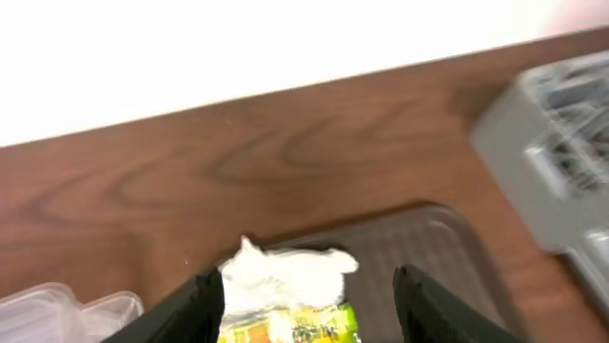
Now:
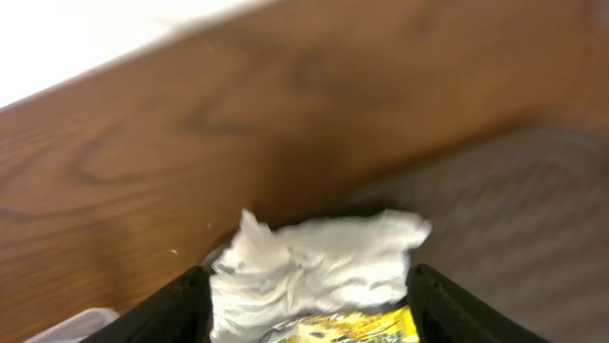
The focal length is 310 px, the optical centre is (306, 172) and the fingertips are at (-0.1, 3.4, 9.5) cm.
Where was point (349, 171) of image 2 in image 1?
[312, 220]
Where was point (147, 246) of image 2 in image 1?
[164, 255]
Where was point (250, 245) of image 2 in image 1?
[247, 258]
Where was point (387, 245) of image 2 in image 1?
[331, 269]
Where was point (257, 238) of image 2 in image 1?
[252, 255]
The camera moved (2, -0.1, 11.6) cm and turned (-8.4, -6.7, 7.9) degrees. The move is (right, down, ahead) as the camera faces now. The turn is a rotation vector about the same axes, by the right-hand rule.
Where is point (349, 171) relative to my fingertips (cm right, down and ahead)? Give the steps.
Same point in image 1: (312, 220)
Lens distortion: small
Without the rotation = (312, 220) rotated by (8.4, 6.7, -7.9) degrees = (352, 171)
Disparity in x = 352 - 349 = 3 px, too small to triangulate
Depth by eye: about 21.9 cm
Right of the camera = (x - centre x) * depth / focal length = (349 - 306) * 21.9 / 310 = 3.0 cm
Down from the camera = (y - centre y) * depth / focal length = (171 - 172) * 21.9 / 310 = -0.1 cm
Offset = (right, down, depth) - fingertips = (3.0, -0.1, 21.9) - (-0.1, 3.4, 9.5) = (3.1, -3.5, 12.4) cm
Between the fingers? no
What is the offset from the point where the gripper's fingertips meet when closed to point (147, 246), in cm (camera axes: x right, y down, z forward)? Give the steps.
Same point in image 1: (164, 255)
Lens distortion: small
Without the rotation = (164, 255) rotated by (8.4, 6.7, -7.9) degrees = (218, 220)
Disparity in x = 218 - 147 = 71 px
Pixels from centre = 218 - 306 = -88 px
Depth = (focal length * move right - pixels from centre * move ahead) / disparity = (310 * 2 - (-88) * 11.6) / 71 = (620 - (-1020.8)) / 71 = 1640.8 / 71 = 23.1 cm
Right of the camera: about -12.0 cm
Down from the camera: about 5.6 cm
Offset = (right, down, depth) - fingertips = (-12.0, 5.6, 23.1) - (-0.1, 3.4, 9.5) = (-11.9, 2.2, 13.6) cm
Between the fingers? no
